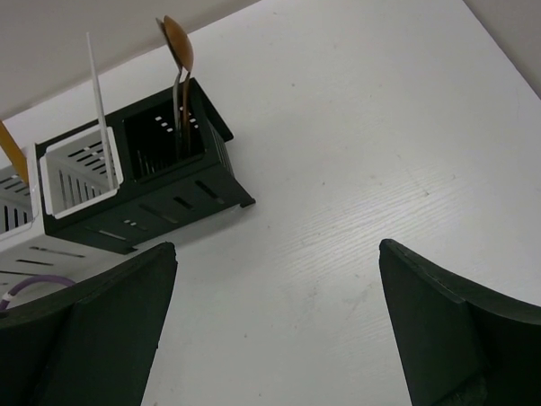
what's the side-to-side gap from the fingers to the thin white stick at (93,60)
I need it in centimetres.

Left 17.5cm.

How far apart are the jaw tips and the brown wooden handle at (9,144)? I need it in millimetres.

355mm.

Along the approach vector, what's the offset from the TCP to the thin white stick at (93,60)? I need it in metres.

0.229m.

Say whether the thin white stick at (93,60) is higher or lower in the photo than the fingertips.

Higher.

